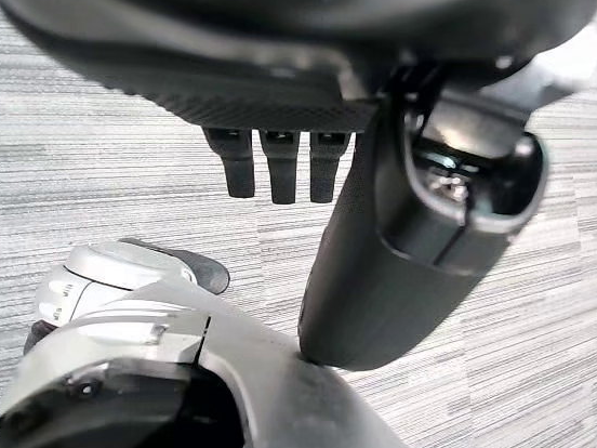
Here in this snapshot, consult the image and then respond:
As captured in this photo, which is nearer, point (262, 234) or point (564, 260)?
point (262, 234)

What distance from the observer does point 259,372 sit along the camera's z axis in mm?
97

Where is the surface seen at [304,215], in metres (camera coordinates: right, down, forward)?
(0.011, -0.014, 0.613)

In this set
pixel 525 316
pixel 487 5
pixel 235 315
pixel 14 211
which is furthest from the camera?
pixel 525 316

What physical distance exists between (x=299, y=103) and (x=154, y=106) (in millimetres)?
555

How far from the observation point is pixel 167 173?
1.779 feet

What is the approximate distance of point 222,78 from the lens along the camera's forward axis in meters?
0.06

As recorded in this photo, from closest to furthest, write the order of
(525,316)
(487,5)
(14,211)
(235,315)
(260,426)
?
(487,5)
(260,426)
(235,315)
(14,211)
(525,316)

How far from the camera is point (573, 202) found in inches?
32.92

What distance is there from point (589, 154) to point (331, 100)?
3.667ft

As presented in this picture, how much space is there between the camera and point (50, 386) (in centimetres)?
9.6

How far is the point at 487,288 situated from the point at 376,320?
0.81 meters

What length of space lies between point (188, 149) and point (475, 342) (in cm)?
73.5

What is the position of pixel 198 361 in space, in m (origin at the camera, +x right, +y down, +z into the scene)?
(-0.033, 0.046, 0.108)

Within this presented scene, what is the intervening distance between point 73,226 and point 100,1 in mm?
553

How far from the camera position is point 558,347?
0.82 meters

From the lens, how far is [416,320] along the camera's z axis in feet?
0.24

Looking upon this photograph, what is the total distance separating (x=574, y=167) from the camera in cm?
83.5

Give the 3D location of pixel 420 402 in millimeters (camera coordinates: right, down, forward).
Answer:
(266, 389, 686)

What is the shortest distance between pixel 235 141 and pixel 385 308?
0.08 meters

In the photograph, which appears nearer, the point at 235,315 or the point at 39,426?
the point at 39,426

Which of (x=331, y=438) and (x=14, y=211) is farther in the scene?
(x=14, y=211)

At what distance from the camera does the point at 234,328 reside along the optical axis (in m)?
0.12
